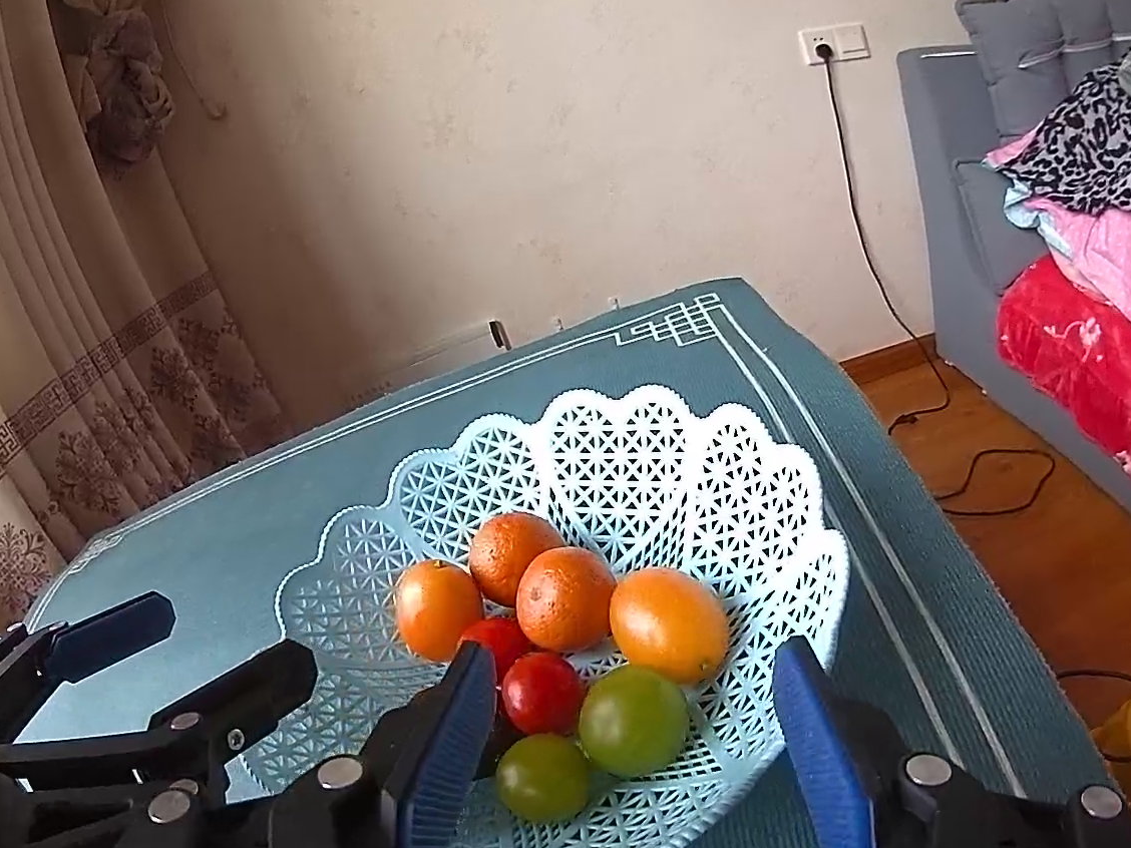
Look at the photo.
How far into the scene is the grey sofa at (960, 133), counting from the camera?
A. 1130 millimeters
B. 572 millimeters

A. 1130 millimeters

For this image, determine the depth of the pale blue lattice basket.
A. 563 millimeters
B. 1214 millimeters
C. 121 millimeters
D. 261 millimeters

D. 261 millimeters

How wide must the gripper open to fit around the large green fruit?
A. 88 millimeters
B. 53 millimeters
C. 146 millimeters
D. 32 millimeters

D. 32 millimeters

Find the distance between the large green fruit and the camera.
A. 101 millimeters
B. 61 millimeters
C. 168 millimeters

C. 168 millimeters

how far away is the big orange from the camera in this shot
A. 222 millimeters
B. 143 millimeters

A. 222 millimeters

